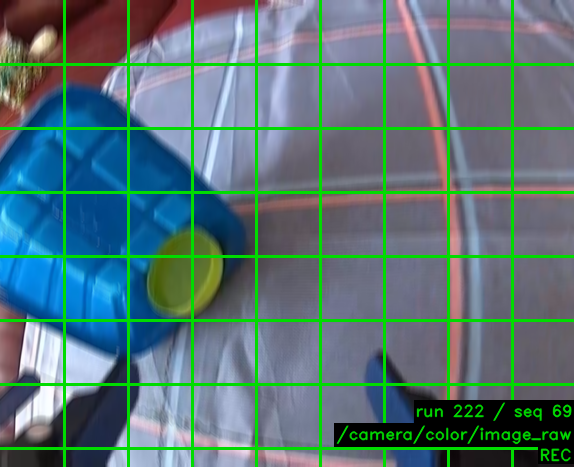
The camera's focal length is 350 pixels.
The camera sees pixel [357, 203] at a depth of 208 millimeters.
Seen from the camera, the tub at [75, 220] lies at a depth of 194 millimeters.
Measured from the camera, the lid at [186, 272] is 209 millimeters away.
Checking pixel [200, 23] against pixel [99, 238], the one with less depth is pixel [99, 238].
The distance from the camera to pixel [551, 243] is 159 millimeters.
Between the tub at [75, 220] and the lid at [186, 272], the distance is 81 millimeters.
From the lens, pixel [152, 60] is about 351 millimeters away.
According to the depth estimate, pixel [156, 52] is 352 millimeters from the camera.
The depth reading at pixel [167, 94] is 315 millimeters.
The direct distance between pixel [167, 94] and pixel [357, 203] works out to 226 millimeters.
